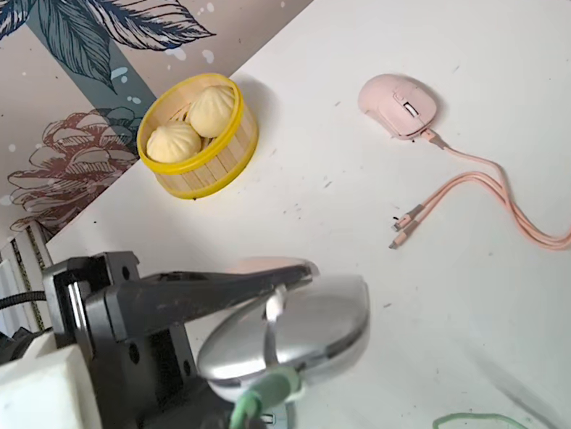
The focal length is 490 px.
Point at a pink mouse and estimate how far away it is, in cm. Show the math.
Location: (393, 101)
Edges: (369, 80), (426, 126)
Size in pixels = √((426 - 369)² + (126 - 80)²) = 73 px
Physical size ≈ 8.9 cm
Distance = focal length · physical size / size in pixels = 490 · 8.9 / 73 = 59.7 cm
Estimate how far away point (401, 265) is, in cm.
49.5
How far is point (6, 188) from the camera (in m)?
0.750
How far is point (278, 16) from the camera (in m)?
0.872
